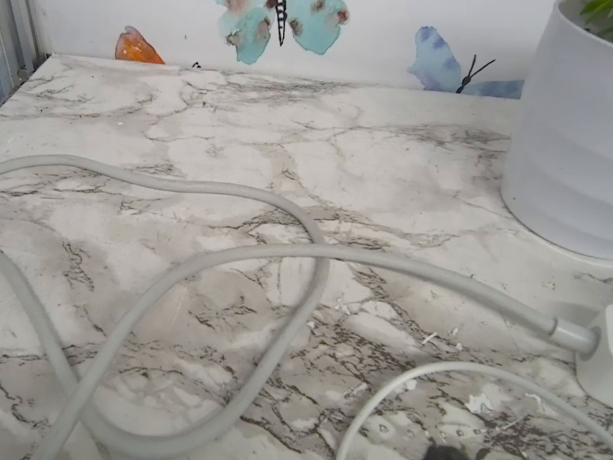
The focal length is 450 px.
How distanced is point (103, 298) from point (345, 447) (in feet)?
0.452

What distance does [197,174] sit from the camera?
318mm

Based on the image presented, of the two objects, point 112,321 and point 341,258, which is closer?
point 112,321

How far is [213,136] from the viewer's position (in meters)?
0.356

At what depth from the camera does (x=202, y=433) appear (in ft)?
0.642

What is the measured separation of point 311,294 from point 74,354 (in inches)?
5.05

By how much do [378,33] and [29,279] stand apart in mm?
385

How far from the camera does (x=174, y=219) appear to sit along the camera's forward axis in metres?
0.282

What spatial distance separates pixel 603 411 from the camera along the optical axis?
0.250 meters

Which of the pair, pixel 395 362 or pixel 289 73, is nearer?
pixel 395 362

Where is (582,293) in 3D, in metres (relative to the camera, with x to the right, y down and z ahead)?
(0.153, 0.033, 0.303)

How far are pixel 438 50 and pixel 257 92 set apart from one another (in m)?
0.189

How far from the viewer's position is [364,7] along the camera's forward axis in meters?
0.446

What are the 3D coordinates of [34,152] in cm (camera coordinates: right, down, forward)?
(-20.7, -5.5, 30.3)

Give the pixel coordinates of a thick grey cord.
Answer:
(133, 318)

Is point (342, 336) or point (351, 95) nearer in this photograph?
point (342, 336)

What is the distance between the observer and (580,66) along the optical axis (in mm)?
263

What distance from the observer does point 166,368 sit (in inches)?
8.33
